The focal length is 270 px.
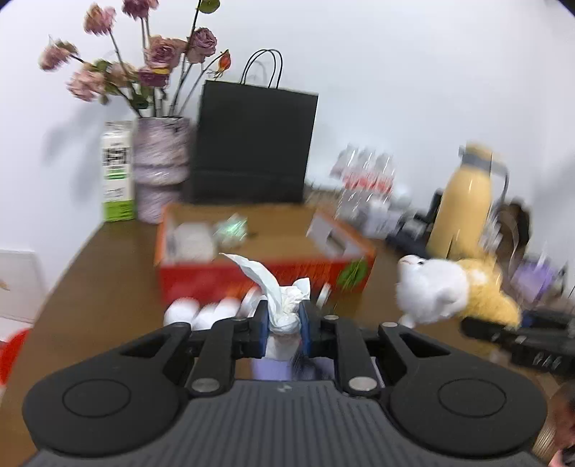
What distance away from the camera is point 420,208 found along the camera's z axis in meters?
0.87

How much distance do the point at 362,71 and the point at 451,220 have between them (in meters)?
0.47

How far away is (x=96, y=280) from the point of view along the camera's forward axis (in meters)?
0.34

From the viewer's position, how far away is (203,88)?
0.47m

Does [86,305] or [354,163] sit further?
[354,163]

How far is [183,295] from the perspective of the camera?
1.081 feet

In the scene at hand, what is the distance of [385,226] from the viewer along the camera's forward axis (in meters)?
0.70

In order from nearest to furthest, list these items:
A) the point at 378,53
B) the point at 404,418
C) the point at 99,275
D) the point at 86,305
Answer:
the point at 404,418, the point at 86,305, the point at 99,275, the point at 378,53

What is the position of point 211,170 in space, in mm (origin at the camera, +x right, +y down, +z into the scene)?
(-159, -149, 547)

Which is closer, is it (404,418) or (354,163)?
(404,418)

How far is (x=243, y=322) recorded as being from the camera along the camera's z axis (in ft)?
0.34

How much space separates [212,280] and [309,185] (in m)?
0.37

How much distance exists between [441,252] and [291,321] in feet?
2.01

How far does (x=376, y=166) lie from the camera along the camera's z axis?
2.405ft

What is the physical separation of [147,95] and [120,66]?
10.1 centimetres

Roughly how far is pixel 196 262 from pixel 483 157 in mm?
670

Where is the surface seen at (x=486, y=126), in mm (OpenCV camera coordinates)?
(821, -464, 789)

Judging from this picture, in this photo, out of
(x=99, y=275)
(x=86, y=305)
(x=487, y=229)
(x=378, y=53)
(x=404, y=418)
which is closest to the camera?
(x=404, y=418)

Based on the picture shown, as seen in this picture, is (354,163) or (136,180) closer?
(136,180)

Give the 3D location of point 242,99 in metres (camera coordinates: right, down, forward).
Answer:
(-0.090, -0.295, 0.502)

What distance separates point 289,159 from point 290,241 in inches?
7.15

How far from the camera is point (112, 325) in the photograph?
0.904ft

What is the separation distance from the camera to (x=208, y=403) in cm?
5.2
